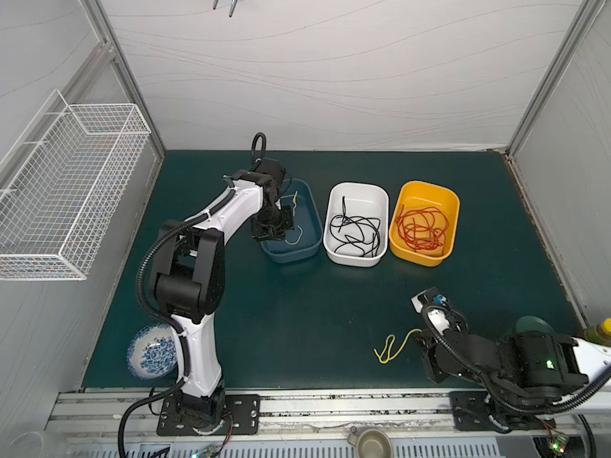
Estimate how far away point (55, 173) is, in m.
0.73
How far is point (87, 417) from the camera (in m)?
0.76
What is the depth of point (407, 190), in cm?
105.6
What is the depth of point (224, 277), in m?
0.57
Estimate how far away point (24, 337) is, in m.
0.68
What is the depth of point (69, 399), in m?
0.78
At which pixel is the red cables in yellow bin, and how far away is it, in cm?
(424, 228), 104.4 cm
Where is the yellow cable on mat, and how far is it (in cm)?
(396, 336), 69.9 cm
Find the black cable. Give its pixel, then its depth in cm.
(361, 234), 102.9 cm
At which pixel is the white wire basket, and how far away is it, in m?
(44, 219), 0.680 m
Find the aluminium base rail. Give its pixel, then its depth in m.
(400, 411), 0.763 m
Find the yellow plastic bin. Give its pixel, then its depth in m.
(423, 227), 1.045 m
